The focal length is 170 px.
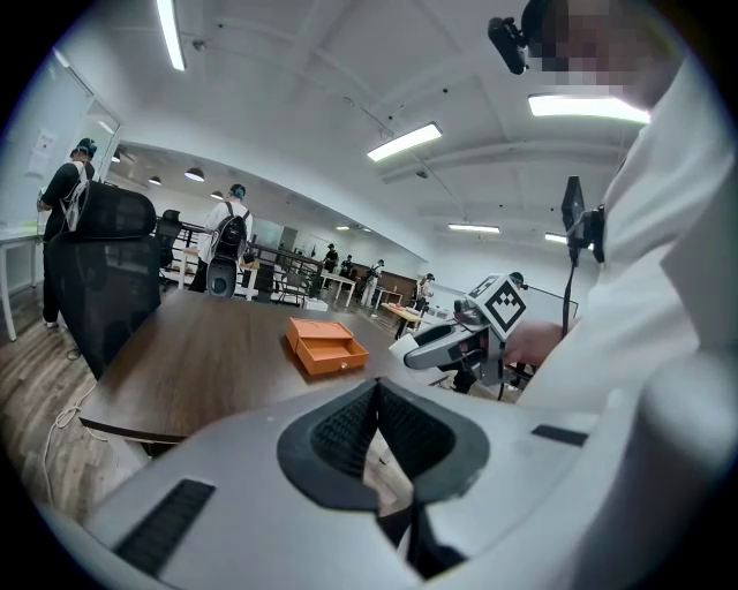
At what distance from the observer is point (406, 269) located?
5632 mm

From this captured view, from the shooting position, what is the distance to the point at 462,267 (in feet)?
15.682

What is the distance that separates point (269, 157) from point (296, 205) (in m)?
2.229

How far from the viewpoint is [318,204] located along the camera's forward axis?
10.695 feet

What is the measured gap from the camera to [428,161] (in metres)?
2.730

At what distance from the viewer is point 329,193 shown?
3.243 meters

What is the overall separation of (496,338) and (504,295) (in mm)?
57

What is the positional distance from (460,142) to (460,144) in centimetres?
4.9

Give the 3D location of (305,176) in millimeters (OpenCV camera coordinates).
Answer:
(-1262, -2256, 2845)

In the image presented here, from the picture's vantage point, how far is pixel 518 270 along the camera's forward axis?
12.148 feet

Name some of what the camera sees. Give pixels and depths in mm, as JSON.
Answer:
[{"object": "box", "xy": [326, 346], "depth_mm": 676}]

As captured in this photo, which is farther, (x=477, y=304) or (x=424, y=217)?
(x=424, y=217)

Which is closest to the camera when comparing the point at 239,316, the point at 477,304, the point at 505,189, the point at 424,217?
the point at 477,304

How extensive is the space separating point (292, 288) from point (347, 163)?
2873 mm

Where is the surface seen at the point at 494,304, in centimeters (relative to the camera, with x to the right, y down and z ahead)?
(15.9, 1.3, 19.8)

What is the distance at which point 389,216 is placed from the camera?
434.7cm

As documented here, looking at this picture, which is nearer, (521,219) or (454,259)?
(521,219)

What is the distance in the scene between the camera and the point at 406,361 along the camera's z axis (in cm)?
23.2
